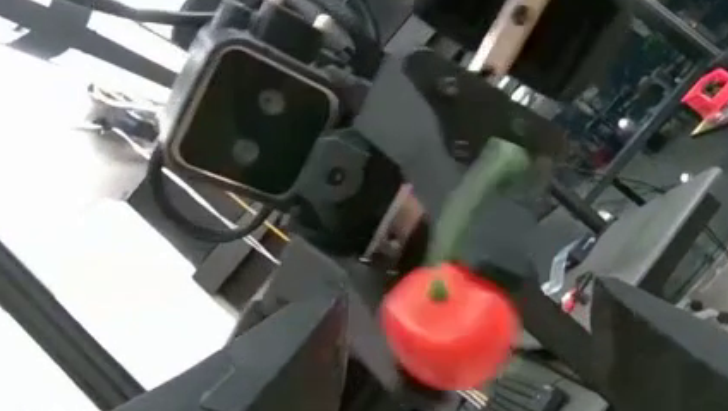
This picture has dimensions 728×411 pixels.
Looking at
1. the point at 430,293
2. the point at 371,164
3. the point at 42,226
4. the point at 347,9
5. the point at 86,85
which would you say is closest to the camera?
the point at 430,293

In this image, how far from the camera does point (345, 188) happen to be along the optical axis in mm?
174

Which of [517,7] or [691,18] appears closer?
[517,7]

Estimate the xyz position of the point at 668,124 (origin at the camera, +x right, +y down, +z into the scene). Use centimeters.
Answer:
(191.4, -50.9, 329.5)

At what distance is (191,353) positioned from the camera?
3343 mm

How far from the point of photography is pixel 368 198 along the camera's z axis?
0.176 meters

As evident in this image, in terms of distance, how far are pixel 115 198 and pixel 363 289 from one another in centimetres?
383.6

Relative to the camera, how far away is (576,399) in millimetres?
986

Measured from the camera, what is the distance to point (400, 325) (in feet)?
0.323

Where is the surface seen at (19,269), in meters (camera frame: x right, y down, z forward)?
(-0.372, 0.069, 0.646)

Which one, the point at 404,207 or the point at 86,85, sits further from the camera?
the point at 86,85

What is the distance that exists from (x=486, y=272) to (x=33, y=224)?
3.583 metres

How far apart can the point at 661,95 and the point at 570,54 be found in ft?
12.027

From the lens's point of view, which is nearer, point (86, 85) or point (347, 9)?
point (347, 9)

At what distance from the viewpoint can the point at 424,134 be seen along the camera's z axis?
0.153 meters

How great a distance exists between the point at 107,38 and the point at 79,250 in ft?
6.993

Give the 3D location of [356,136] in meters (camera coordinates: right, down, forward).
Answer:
(-0.002, -0.021, 0.174)

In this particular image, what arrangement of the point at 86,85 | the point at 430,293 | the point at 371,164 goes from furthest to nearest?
the point at 86,85, the point at 371,164, the point at 430,293

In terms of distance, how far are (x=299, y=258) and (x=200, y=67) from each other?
0.064 meters

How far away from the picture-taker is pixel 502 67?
6.80 inches

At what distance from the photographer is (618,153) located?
10.623 feet

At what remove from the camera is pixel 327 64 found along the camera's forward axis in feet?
0.635

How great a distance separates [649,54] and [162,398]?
154.92 inches
